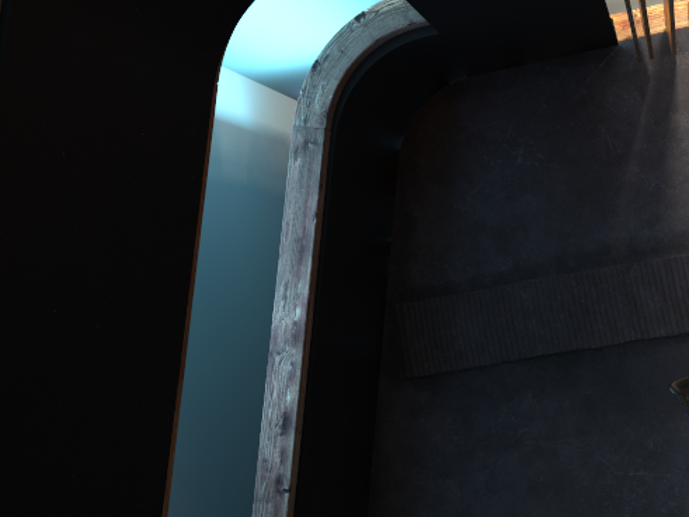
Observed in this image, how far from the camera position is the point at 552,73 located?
776cm

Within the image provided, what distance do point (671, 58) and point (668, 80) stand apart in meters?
0.14

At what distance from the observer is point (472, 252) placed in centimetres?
788

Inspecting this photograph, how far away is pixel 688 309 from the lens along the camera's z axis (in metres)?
7.52

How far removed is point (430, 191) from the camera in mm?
7958

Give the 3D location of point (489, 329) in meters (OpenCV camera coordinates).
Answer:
(0.89, 0.42, 7.83)

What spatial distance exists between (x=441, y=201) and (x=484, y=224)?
1.02 feet

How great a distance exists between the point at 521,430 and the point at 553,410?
23cm

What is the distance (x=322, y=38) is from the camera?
830 centimetres

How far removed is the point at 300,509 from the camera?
21.6ft

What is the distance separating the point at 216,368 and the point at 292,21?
7.08 feet

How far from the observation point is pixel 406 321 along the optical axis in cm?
796

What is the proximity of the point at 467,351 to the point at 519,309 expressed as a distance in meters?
0.41

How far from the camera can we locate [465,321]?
7866 mm

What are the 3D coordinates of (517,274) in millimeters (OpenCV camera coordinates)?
(1069, 90, 7806)

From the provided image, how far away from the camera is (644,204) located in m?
7.61

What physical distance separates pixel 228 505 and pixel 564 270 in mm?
2411

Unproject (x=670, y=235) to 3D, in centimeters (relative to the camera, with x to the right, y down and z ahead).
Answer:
(197, -14, 757)
